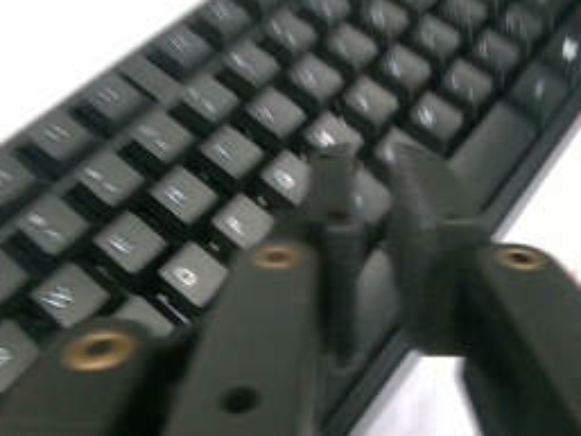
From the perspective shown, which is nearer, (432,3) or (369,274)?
(369,274)

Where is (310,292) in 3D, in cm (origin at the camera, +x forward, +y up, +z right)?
(6.8, -1.0, 0.3)

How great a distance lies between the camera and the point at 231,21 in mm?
169

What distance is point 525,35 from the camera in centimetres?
16.8

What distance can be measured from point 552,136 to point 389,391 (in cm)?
9.8

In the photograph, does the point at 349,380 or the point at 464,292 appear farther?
the point at 349,380

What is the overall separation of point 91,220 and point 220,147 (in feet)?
0.131

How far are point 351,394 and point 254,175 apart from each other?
0.066 metres

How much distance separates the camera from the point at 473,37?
0.559ft

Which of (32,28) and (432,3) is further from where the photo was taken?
(32,28)

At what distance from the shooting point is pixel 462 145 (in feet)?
0.499

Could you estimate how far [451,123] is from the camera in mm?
150

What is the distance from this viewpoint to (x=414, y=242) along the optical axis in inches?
3.27

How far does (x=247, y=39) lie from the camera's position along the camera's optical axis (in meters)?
0.170

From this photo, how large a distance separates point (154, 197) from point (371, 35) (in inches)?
3.59

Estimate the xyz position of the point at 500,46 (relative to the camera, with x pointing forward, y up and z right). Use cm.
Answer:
(16.6, 6.0, 7.3)

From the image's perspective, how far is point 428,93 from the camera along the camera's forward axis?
16.3 centimetres

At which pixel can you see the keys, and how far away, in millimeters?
(227,154), 144 millimeters
